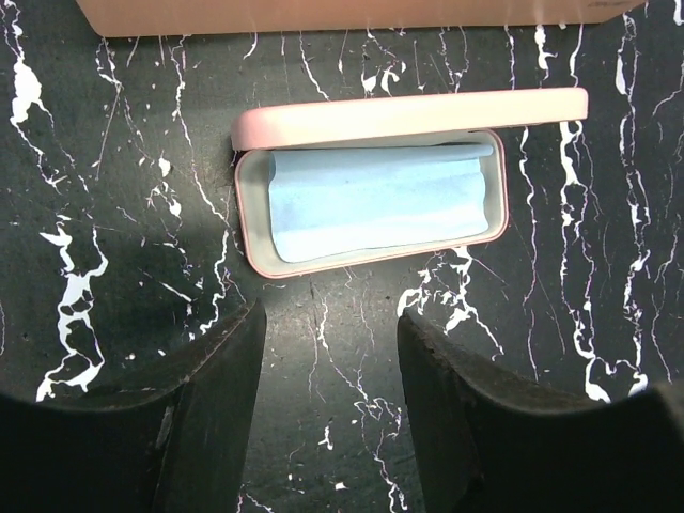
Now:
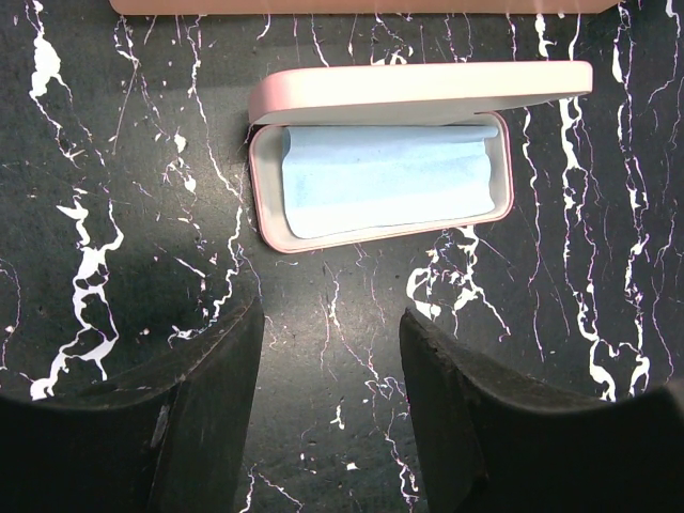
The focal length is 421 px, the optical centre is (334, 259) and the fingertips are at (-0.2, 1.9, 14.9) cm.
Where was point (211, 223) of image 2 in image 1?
[197, 247]
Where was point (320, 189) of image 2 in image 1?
[307, 212]
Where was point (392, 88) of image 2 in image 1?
[379, 123]
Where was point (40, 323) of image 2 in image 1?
[25, 349]
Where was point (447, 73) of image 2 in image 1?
[436, 106]
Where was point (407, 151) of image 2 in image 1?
[398, 171]
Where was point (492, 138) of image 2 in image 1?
[487, 156]
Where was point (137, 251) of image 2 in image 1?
[122, 277]
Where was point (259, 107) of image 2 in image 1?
[241, 140]
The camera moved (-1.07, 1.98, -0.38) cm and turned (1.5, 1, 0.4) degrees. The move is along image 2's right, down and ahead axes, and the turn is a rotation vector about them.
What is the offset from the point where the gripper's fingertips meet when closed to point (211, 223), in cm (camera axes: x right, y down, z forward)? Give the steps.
In image 1: (197, 247)
Lens distortion: small
With the camera's turn undone = (197, 247) rotated by (-1.5, -1, -0.4) degrees = (189, 259)
Shift in y = 259 - 223 = 36 px
Pixels from centre = 259 - 259 = 0 px
Depth = (focal length * move down - pixels from centre * move ahead) / shift = (421 * 1.98 - 0 * (-0.38)) / 36 = (833.58 - 0) / 36 = 833.58 / 36 = 23.2 cm
Right of the camera = (x - centre x) * depth / focal length = (211 - 334) * 23.2 / 421 = -6.8 cm
Down from the camera = (y - centre y) * depth / focal length = (223 - 259) * 23.2 / 421 = -2.0 cm
Offset = (right, down, depth) - fingertips = (-6.8, -2.0, 23.2) - (-0.2, 1.9, 14.9) = (-6.6, -3.9, 8.3) cm
Between the fingers? no
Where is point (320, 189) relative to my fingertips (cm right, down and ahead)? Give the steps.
In image 1: (307, 212)
Lens distortion: small
With the camera's turn undone = (307, 212) rotated by (-1.5, -1, -0.4) degrees = (299, 223)
Shift in y = 223 - 189 = 34 px
Pixels from centre = 223 - 259 = -36 px
Depth = (focal length * move down - pixels from centre * move ahead) / shift = (421 * 1.98 - (-36) * (-0.38)) / 34 = (833.58 - 13.68) / 34 = 819.9 / 34 = 24.1 cm
Right of the camera = (x - centre x) * depth / focal length = (320 - 334) * 24.1 / 421 = -0.8 cm
Down from the camera = (y - centre y) * depth / focal length = (189 - 259) * 24.1 / 421 = -4.0 cm
Offset = (right, down, depth) - fingertips = (-0.8, -4.0, 24.1) - (-0.2, 1.9, 14.9) = (-0.6, -5.9, 9.2) cm
Between the fingers? no
